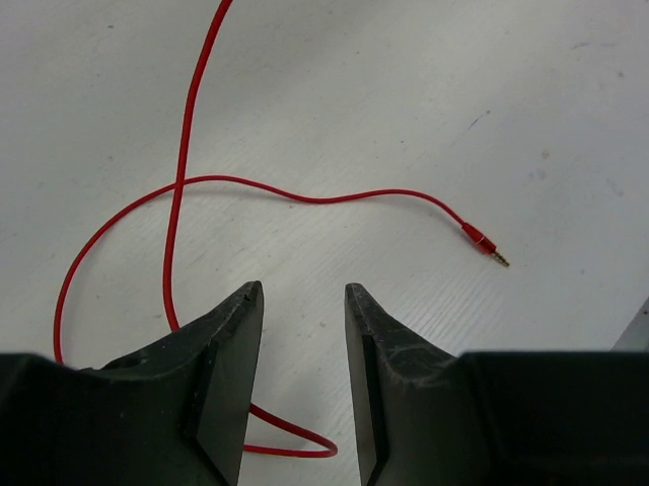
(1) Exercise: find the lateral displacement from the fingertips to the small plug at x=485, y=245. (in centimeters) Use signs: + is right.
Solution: +10.7
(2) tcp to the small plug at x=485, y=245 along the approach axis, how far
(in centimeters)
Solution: 7.2
